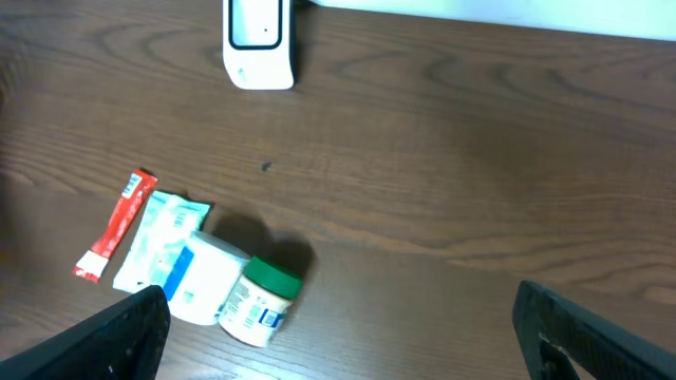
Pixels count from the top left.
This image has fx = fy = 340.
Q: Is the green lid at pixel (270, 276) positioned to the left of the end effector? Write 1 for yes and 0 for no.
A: 1
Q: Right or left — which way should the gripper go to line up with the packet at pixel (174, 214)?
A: left
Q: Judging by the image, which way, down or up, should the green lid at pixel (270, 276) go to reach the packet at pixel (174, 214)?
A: up
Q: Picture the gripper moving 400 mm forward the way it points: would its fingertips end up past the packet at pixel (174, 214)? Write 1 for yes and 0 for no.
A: 1
